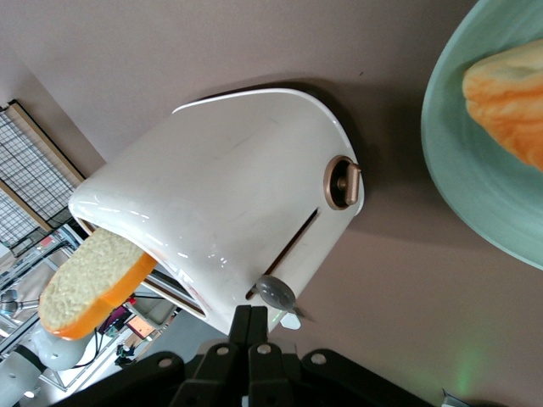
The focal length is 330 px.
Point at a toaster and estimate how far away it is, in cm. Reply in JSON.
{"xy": [230, 196], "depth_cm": 18.6}
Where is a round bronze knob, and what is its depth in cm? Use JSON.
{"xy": [342, 181], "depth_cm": 23.4}
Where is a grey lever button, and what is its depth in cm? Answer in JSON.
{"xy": [277, 293], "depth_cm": 17.3}
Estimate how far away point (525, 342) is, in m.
0.30
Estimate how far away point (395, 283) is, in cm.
36.4
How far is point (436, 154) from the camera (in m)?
0.20
